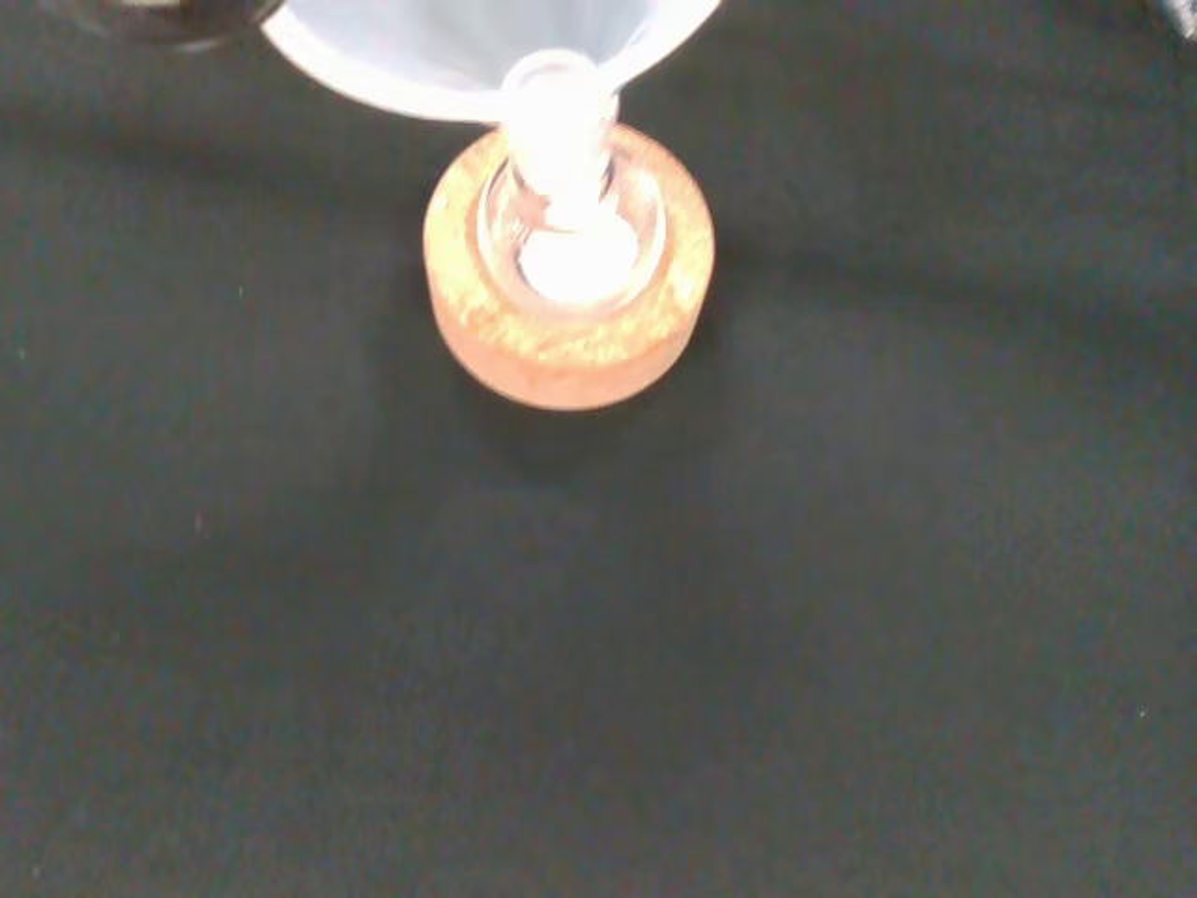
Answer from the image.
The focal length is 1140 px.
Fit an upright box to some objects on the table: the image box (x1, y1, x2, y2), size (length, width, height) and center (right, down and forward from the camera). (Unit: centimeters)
- round cork ring: [425, 125, 714, 412]; [7.8, 7.3, 2.9]; [-0.8, -4.8, 32.3] cm

